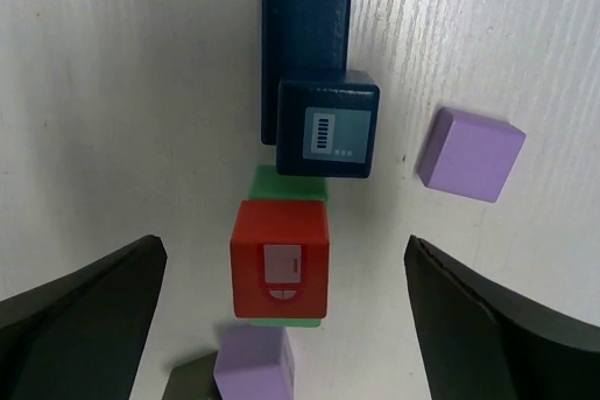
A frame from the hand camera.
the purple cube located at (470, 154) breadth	3 cm
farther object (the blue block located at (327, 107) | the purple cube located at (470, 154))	The purple cube
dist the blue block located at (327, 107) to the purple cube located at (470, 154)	7 cm
